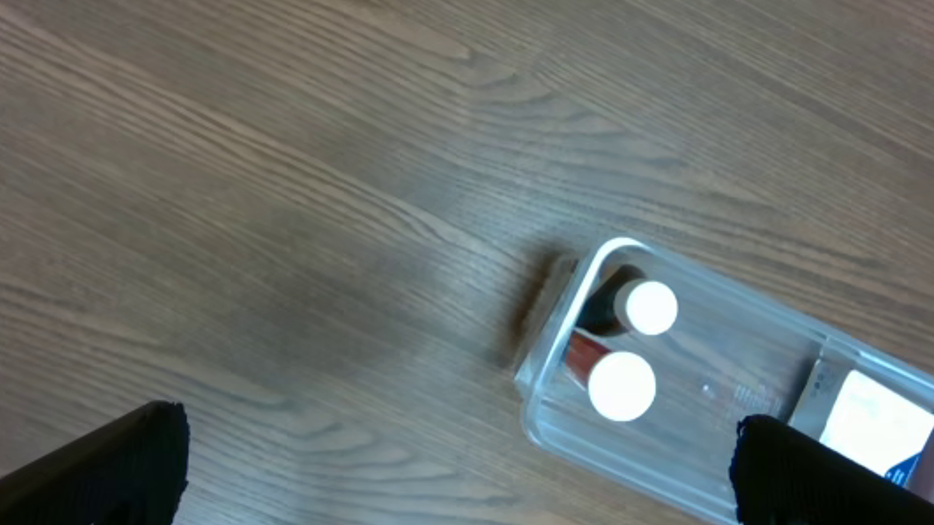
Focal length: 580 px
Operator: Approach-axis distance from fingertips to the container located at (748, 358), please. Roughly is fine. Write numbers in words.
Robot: twenty-eight centimetres
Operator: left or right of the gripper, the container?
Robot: right
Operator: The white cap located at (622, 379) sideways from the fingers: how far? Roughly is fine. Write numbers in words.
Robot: right: eight centimetres
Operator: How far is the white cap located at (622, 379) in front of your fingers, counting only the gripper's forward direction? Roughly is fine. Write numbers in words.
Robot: fifteen centimetres
